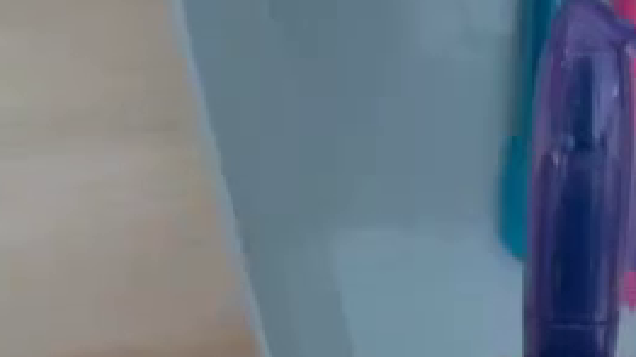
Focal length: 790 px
which is nearer, the purple marker near <576, 287> or the spot at pixel <477, 214>
The purple marker near <576, 287>.
Measure how far the purple marker near <576, 287> and the spot at pixel <477, 214> are from each other. Give it in mm.
115 millimetres.
How far away from the viewer does the spot at pixel <207, 134> sit? Give it in mm.
204 millimetres.
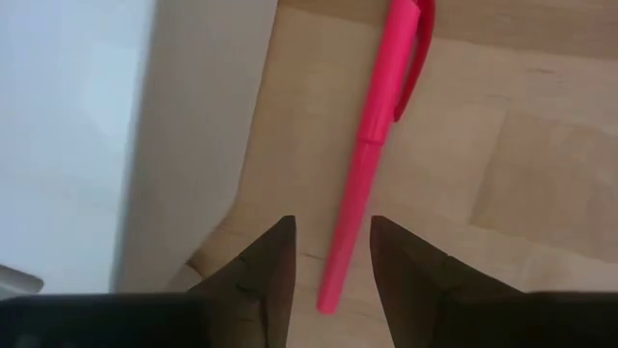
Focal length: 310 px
Measure how far the red marker near <372, 159> and the spot at pixel <454, 68> are from each other. Give it in mm.
46 millimetres.
How far away from the viewer does the red marker near <372, 159> sit? Give it in mm.
123 millimetres.
